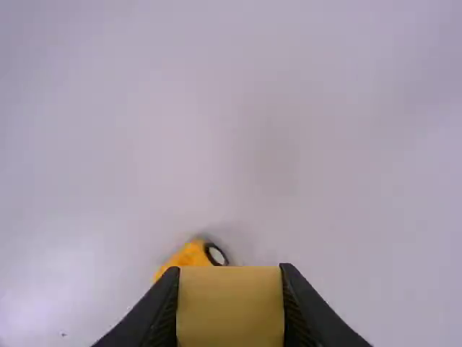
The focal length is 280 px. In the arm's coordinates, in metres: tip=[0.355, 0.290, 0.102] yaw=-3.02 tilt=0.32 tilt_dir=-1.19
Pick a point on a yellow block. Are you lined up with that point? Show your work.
Yellow block: at (230, 307)
Going straight down, the gripper lands at: (233, 280)
Error right in the image ≈ 0.001 m
Error up in the image ≈ -0.001 m
Image right, in the arm's axes = (cos(yaw), sin(yaw)) = (cos(-3.02), sin(-3.02)) = (-0.993, -0.121)
Image up, in the arm's axes = (-sin(yaw), cos(yaw)) = (0.121, -0.993)
Move = error right · image right + error up · image up = 0.001 · (-0.993, -0.121) + (-0.001) · (0.121, -0.993) = (-0.001, 0.001) m
New position = tip + move = (0.355, 0.290) + (-0.001, 0.001) = (0.354, 0.291) m
Length of the move = √((-0.001)² + 0.001²) = 0.001 m
Lined up (within 0.02 m)? 0.001 < 0.02, so yes
